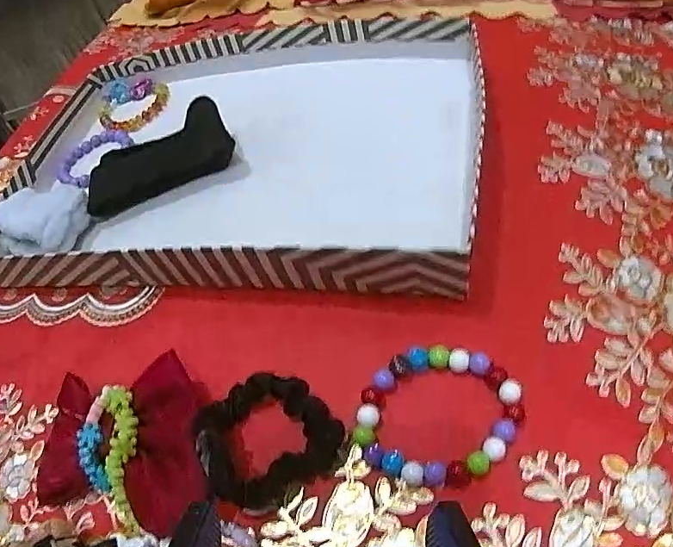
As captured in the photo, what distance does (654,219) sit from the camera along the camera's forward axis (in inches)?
10.38

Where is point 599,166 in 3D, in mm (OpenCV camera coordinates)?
(159, -72, 294)

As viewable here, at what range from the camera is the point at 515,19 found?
1.385 ft

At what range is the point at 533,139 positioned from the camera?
0.317 m

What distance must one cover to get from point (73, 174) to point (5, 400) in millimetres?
199

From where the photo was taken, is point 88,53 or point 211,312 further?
point 88,53

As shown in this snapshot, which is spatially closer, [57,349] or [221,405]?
[221,405]

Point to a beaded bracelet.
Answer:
[440,417]

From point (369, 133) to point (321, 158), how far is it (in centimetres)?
3.6

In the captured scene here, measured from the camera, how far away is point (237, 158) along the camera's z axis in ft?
1.141

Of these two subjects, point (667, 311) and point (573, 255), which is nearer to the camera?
point (667, 311)

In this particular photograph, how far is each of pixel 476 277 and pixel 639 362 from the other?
0.298 ft

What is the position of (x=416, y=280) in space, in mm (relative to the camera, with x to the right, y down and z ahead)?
(37, 3, 242)

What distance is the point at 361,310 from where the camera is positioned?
259 mm

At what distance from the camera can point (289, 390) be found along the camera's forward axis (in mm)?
226

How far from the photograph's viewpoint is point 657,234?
257 millimetres

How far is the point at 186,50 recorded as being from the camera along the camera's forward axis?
413mm

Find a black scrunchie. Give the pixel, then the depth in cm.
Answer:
[269,440], 22.5 cm

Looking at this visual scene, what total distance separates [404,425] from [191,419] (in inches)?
3.66
